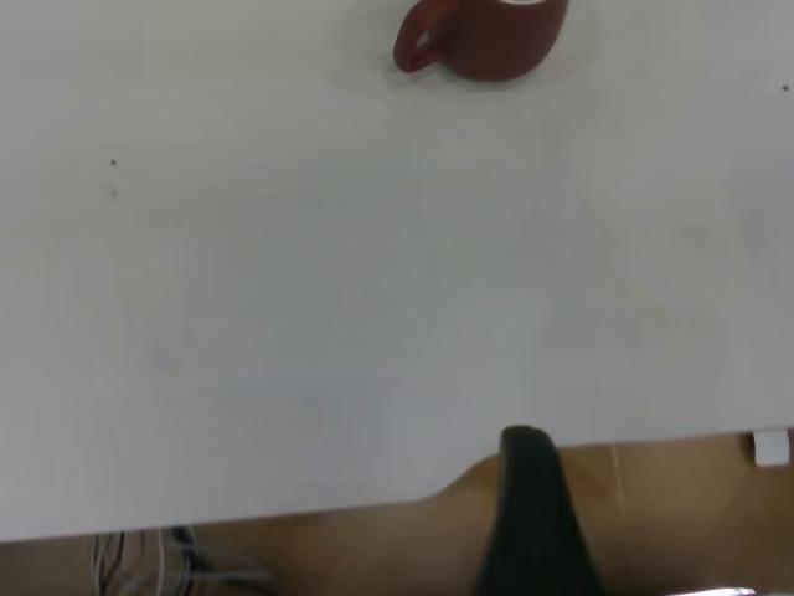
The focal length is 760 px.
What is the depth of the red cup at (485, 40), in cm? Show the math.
Physical size: about 11.0 cm
Edges: (396, 40), (555, 40)
Size in pixels = 555 - 396 = 159 px
Distance from the camera = focal length * physical size / size in pixels = 760 * 11.0 / 159 = 52.6 cm
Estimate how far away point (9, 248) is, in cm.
48.8
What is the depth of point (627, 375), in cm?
50.1
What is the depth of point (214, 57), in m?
0.54
